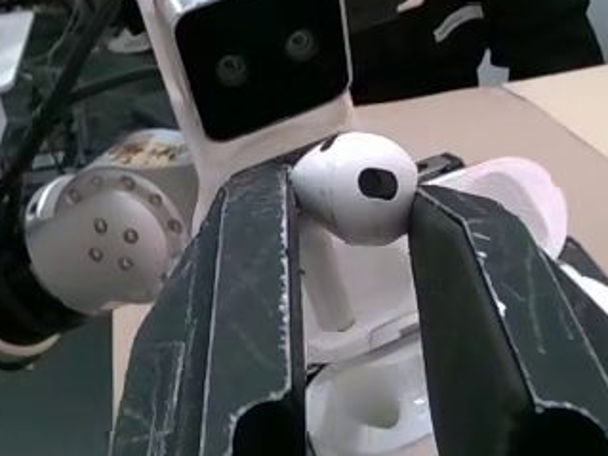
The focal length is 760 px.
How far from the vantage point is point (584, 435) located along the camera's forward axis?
0.204 feet

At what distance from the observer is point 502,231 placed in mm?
77

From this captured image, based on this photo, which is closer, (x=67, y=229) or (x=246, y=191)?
(x=246, y=191)

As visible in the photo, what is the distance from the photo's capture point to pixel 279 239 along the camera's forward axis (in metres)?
0.076

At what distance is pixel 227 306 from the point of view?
6.7cm

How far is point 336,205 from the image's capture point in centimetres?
9.8

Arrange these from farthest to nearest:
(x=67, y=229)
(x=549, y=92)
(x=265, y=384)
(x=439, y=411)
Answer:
(x=549, y=92) → (x=67, y=229) → (x=439, y=411) → (x=265, y=384)

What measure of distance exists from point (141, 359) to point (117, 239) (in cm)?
22.2

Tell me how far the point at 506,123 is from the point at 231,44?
0.552 meters

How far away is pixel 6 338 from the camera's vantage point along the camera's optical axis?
0.316 m

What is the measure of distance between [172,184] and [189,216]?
1.3cm

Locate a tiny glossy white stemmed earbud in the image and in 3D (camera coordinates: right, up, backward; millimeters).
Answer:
(359, 186), at (7, 5, -97)

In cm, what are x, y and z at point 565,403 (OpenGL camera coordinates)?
(2.1, -1.4, -6.2)

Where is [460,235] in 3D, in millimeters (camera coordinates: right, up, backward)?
(16, -1, -79)

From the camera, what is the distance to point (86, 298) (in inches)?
11.79

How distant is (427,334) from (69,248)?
0.730 feet

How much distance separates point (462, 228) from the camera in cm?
7.9

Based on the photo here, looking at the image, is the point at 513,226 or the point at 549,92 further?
the point at 549,92
